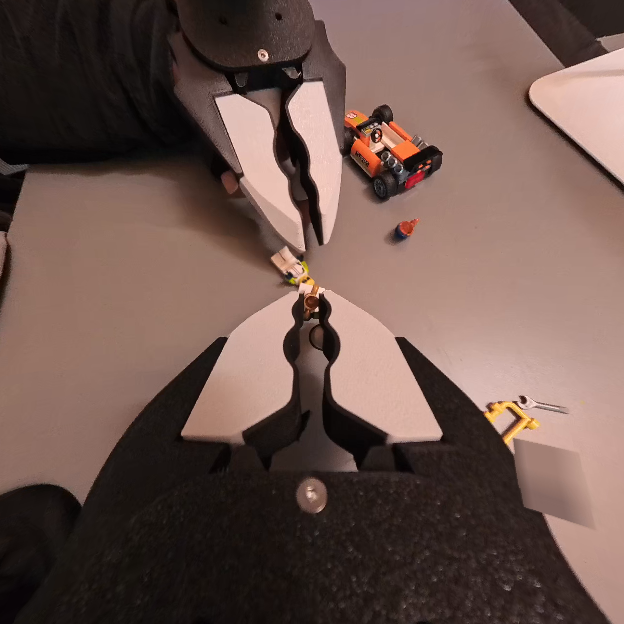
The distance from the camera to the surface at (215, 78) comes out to 140 mm.
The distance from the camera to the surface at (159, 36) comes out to 187 mm.
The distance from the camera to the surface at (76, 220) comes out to 243 mm.
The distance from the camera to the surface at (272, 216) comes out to 160 mm.
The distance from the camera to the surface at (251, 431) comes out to 65 mm.
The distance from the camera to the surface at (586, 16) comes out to 285 mm.
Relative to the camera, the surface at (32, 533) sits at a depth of 143 mm.
